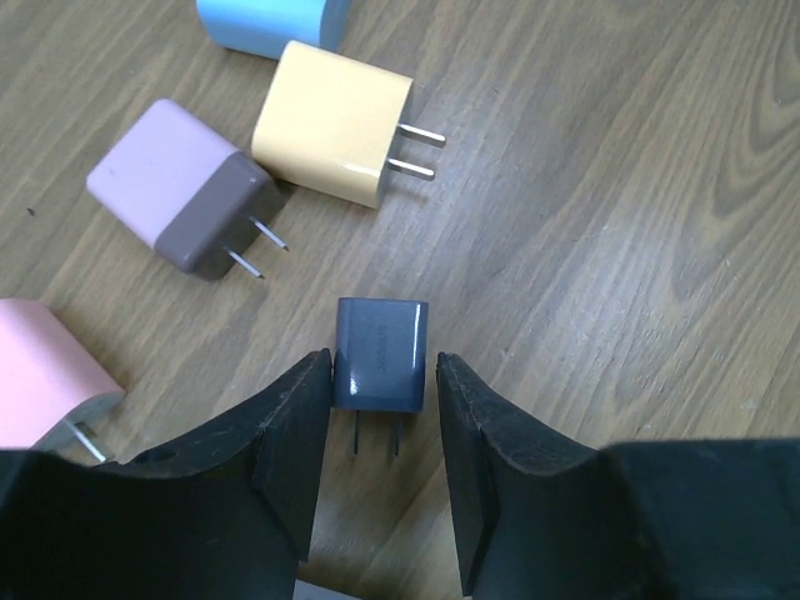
If this image were rotated 180 degrees, on which side of the blue plug @ (248, 25) would the pink plug @ (56, 388) be, left or right?
Answer:
right
If the gripper drifted off the pink plug @ (56, 388) and ended up over the blue plug @ (248, 25), which way did it drift, right or left?
Answer:
right
